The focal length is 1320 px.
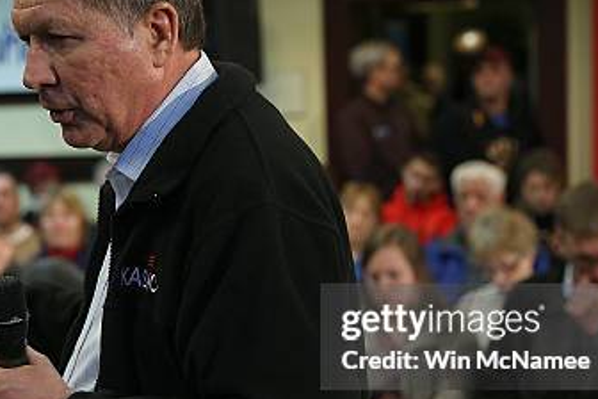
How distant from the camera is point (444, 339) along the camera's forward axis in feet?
10.8

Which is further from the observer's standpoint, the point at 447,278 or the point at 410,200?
the point at 410,200

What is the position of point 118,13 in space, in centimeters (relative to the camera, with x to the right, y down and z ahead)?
(-17, -17, 121)

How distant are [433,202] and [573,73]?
909 mm

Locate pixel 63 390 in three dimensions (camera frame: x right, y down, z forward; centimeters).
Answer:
(-22, 18, 121)

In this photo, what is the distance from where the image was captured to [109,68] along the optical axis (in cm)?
123

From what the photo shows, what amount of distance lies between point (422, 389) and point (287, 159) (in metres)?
2.04

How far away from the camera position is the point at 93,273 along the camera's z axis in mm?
1426

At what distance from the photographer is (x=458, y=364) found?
3152 millimetres

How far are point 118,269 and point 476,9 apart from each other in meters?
8.17

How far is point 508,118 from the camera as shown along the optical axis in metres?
5.60

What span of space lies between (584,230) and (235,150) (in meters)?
2.11

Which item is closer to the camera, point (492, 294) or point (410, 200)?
point (492, 294)

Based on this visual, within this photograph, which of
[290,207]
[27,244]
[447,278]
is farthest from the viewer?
[27,244]

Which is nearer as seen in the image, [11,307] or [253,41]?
[11,307]

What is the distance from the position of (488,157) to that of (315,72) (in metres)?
0.95

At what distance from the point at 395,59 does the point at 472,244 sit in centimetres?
216

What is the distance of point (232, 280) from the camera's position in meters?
1.14

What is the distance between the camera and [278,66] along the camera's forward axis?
5997 millimetres

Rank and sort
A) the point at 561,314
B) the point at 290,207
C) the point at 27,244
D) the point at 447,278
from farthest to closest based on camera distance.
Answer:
1. the point at 27,244
2. the point at 447,278
3. the point at 561,314
4. the point at 290,207

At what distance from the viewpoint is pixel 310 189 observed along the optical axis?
1.20 metres

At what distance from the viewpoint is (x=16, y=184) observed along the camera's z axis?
5.72 meters

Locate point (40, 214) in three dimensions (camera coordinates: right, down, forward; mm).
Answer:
(-1041, 61, 5265)
